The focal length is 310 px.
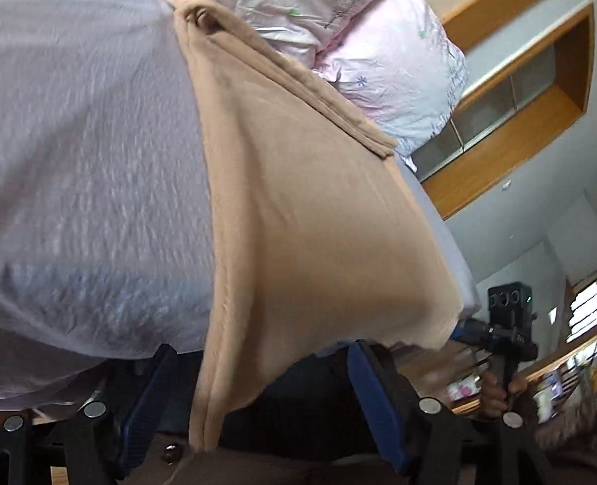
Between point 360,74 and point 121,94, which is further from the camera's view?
point 360,74

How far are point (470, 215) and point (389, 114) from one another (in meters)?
1.819

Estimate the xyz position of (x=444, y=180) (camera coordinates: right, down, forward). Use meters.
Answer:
(1.100, -0.483, 2.095)

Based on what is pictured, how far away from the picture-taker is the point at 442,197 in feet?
6.895

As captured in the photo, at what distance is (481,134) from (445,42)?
1.681 meters

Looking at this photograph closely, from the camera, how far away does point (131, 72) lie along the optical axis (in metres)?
0.096

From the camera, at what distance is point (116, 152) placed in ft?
0.255

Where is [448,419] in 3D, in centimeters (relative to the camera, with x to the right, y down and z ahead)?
(4.1, 4.4, 6.3)

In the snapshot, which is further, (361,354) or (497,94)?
(497,94)

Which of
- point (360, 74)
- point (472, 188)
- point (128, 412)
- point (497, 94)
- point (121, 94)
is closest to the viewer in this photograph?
point (128, 412)

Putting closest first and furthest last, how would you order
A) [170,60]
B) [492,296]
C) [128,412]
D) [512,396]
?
[128,412]
[170,60]
[512,396]
[492,296]

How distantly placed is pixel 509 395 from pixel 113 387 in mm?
476

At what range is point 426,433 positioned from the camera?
0.202 feet

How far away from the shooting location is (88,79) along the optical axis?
7.6cm

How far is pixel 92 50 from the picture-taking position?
0.269ft

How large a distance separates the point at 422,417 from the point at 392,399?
0.012m

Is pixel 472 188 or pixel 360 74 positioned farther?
pixel 472 188

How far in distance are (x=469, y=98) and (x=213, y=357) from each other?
1.244 m

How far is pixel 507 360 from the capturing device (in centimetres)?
34.3

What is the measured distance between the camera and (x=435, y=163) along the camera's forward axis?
2.118m

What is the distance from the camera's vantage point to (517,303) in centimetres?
35.5

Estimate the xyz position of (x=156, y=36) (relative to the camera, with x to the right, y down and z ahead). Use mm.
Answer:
(-71, -114, 126)

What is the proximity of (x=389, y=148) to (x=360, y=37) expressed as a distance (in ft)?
0.942
